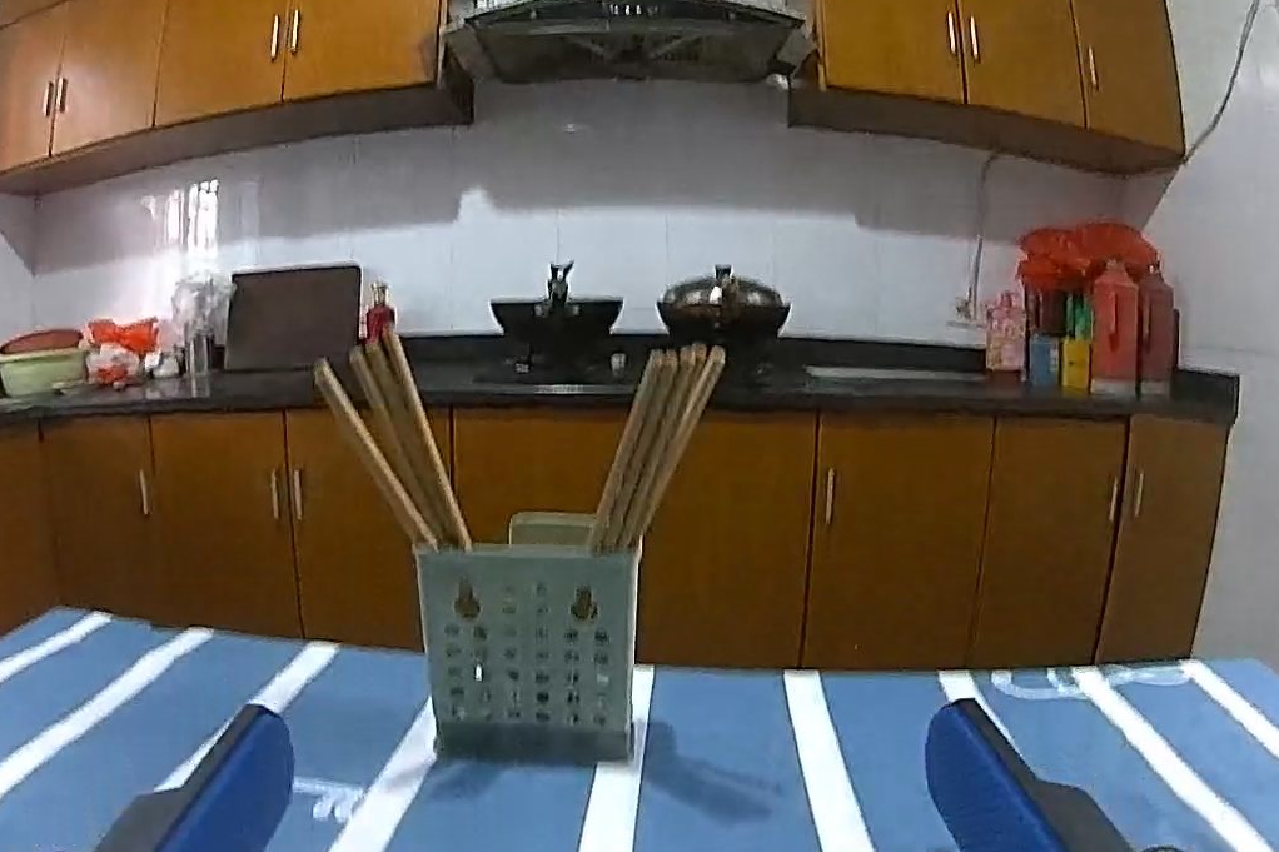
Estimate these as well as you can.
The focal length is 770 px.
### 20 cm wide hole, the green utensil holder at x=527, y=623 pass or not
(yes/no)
yes

